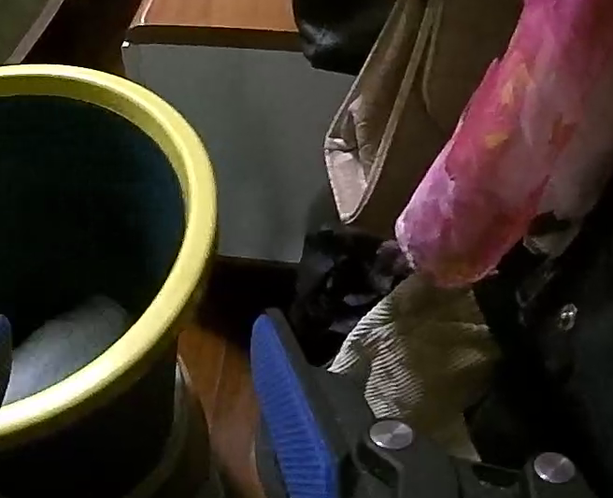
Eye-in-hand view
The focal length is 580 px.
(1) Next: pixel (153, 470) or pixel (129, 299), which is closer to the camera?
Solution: Pixel (129, 299) is the nearer one.
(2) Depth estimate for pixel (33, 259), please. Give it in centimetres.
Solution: 37.7 cm from the camera.
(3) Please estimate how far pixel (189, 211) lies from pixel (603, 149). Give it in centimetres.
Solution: 17.2 cm or so.
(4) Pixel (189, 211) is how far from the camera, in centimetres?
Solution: Approximately 25.0 cm.
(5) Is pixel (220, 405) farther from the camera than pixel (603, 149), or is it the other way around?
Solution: pixel (220, 405)
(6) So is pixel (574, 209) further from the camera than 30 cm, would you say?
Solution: no
